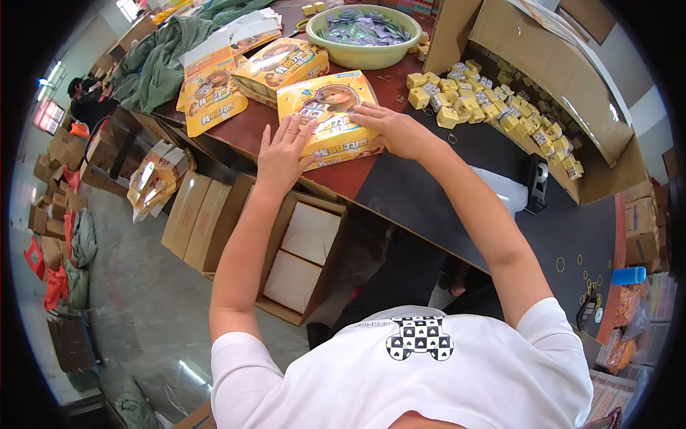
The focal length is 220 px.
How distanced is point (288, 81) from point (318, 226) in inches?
21.77

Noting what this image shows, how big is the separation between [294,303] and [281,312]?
10.2 cm

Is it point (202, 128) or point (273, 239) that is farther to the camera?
point (273, 239)

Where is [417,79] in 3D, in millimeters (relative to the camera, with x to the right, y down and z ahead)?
(195, -408, 489)

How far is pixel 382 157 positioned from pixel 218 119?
50.6 centimetres

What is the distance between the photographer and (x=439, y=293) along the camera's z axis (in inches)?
43.54

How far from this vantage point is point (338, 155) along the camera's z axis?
45.6 cm

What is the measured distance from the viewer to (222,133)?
1.755 feet

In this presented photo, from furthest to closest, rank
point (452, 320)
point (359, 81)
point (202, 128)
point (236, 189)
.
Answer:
1. point (236, 189)
2. point (202, 128)
3. point (359, 81)
4. point (452, 320)

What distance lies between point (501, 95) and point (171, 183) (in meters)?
1.709

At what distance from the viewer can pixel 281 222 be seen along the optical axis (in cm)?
83.9

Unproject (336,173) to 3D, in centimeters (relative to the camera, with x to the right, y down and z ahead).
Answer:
(-2.3, -12.4, 49.8)

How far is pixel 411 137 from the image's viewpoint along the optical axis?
319 mm

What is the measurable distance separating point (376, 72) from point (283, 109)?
0.340m

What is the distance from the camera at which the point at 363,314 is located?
1.807ft

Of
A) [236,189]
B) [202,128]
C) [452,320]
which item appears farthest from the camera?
[236,189]

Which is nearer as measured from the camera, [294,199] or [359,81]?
[359,81]

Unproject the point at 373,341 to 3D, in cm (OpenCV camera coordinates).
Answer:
(3.2, 13.5, 23.7)

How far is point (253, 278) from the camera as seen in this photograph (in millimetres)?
331

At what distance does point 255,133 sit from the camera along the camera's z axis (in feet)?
1.682

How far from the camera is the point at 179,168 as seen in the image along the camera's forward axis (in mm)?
1081

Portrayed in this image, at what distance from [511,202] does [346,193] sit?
38.6cm

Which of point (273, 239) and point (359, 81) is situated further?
point (273, 239)
